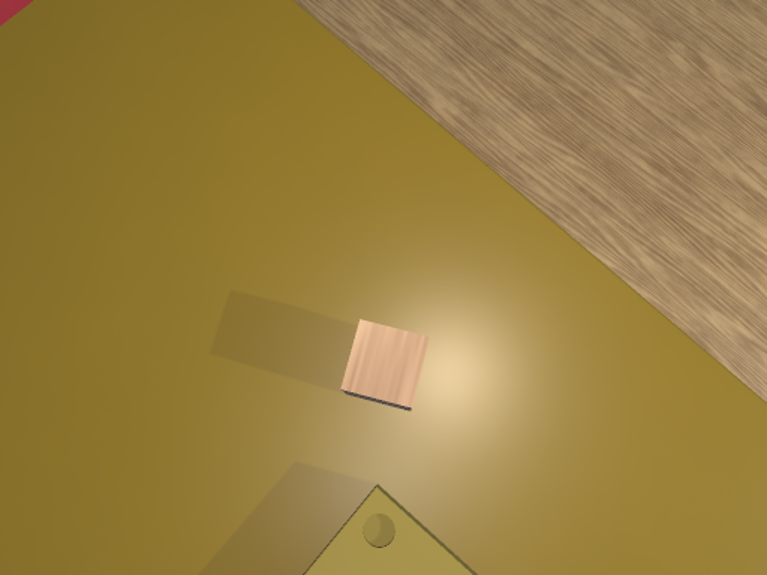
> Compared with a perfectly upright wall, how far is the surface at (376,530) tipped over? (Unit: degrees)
90 deg
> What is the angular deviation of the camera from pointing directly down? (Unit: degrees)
14 deg
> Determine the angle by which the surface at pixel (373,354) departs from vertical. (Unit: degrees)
90 deg
